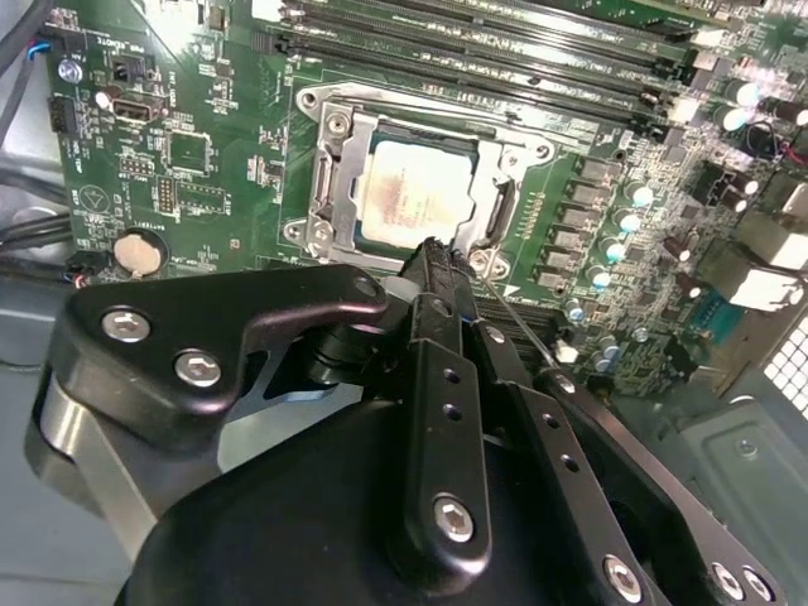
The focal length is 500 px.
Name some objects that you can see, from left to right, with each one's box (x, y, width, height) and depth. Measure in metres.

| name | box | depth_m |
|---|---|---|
| green motherboard | [47, 0, 761, 394] | 0.199 |
| black memory slot | [290, 34, 348, 92] | 0.178 |
| black memory slot | [303, 5, 341, 97] | 0.186 |
| black memory slot | [357, 0, 299, 73] | 0.177 |
| cylindrical capacitor | [564, 298, 22, 24] | 0.234 |
| cylindrical capacitor | [587, 265, 24, 25] | 0.224 |
| cylindrical capacitor | [592, 352, 19, 20] | 0.253 |
| cylindrical capacitor | [598, 335, 22, 25] | 0.247 |
| cylindrical capacitor | [600, 236, 26, 28] | 0.217 |
| cylindrical capacitor | [612, 208, 29, 26] | 0.209 |
| cylindrical capacitor | [624, 181, 30, 26] | 0.202 |
| cylindrical capacitor | [663, 236, 28, 25] | 0.218 |
| cylindrical capacitor | [675, 273, 27, 26] | 0.226 |
| cylindrical capacitor | [713, 105, 36, 26] | 0.187 |
| cylindrical capacitor | [721, 188, 28, 25] | 0.203 |
| cylindrical capacitor | [725, 80, 36, 27] | 0.183 |
| cylindrical capacitor | [730, 173, 30, 23] | 0.198 |
| cylindrical capacitor | [774, 101, 34, 25] | 0.185 |

